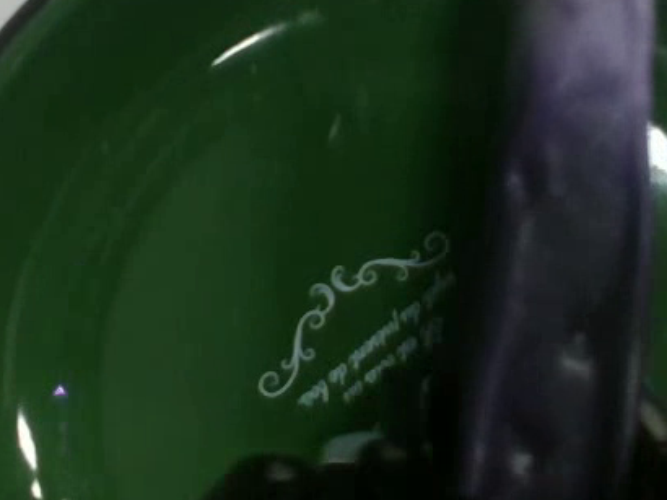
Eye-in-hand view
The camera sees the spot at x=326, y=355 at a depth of 232 millimeters.
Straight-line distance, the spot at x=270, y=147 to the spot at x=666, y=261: 100 millimeters.
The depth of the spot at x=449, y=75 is 237 millimeters.
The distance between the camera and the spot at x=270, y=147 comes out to 236 millimeters.
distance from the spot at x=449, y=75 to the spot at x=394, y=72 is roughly 13 millimeters
